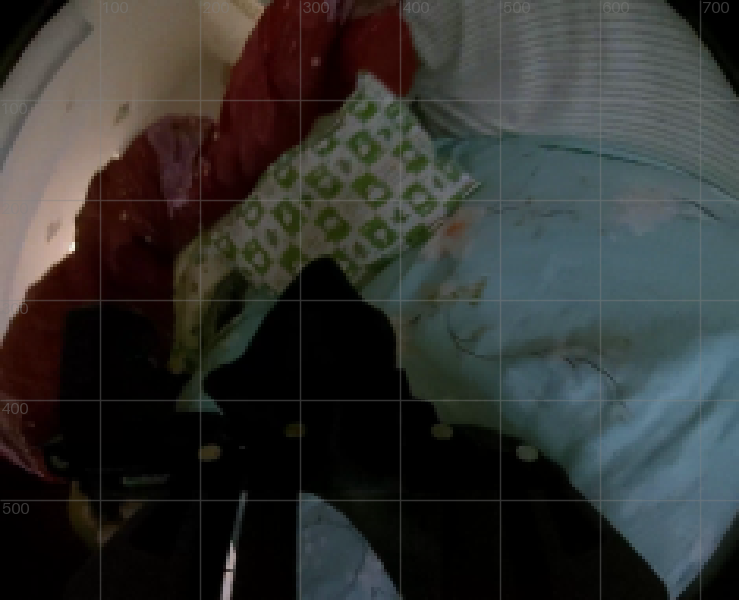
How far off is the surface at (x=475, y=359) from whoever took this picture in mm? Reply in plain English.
Approximately 244 millimetres.
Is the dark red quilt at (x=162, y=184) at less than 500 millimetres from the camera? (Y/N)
Y
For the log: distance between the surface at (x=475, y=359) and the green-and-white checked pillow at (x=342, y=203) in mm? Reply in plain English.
About 249 millimetres.
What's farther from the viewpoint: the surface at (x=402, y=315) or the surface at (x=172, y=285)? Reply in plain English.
The surface at (x=172, y=285) is the more distant one.
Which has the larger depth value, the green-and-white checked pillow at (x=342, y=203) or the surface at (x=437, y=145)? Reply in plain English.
Farther: the surface at (x=437, y=145)
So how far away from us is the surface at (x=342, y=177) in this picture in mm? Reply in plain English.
344 millimetres.
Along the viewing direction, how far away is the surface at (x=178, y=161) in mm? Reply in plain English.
I'd say 335 millimetres.
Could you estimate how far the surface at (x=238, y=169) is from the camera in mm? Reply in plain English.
Its depth is about 328 millimetres.
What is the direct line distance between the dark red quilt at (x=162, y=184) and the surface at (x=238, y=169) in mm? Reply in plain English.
That's roughly 146 millimetres.
